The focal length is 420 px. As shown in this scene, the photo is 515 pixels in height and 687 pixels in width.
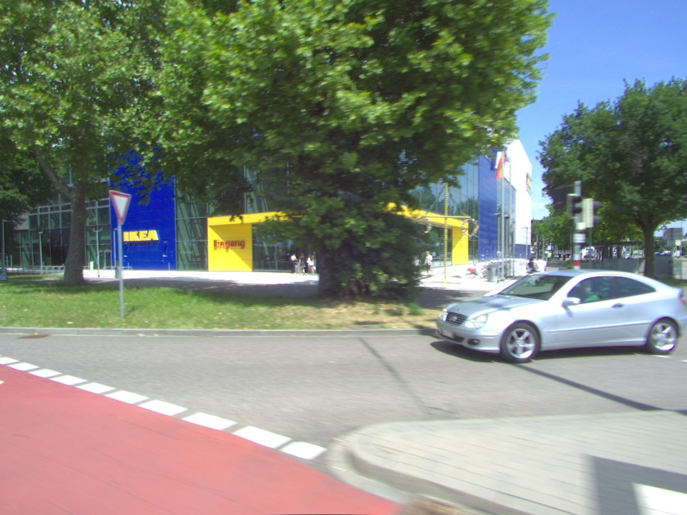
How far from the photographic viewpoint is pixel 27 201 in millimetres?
40222

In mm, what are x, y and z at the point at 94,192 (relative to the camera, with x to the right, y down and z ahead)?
(-14052, -3528, 23031)

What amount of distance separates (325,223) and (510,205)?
23425mm

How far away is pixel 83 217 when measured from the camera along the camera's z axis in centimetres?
2039

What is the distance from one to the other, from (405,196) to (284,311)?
5685 mm

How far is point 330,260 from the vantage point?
12.7 m

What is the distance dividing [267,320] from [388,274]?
4.51 metres

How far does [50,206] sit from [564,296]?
63.8 metres

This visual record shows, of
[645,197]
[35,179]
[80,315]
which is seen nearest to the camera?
[80,315]

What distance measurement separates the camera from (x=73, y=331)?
890 cm

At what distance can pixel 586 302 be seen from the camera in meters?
6.87

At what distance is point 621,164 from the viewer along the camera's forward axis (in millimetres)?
24105

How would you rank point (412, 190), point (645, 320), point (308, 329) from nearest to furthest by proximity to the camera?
1. point (645, 320)
2. point (308, 329)
3. point (412, 190)

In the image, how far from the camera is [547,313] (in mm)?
6842

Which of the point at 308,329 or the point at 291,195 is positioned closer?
the point at 308,329

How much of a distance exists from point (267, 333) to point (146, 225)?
41711mm

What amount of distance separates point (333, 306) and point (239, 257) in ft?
98.0

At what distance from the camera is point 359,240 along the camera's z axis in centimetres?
1241

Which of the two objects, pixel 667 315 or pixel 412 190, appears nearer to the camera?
pixel 667 315

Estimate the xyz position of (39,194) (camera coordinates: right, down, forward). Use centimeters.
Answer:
(-3207, -643, 4281)

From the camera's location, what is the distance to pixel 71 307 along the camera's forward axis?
1105 centimetres

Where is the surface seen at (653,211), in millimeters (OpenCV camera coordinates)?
(17723, -2530, 25273)

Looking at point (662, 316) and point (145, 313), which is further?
point (145, 313)
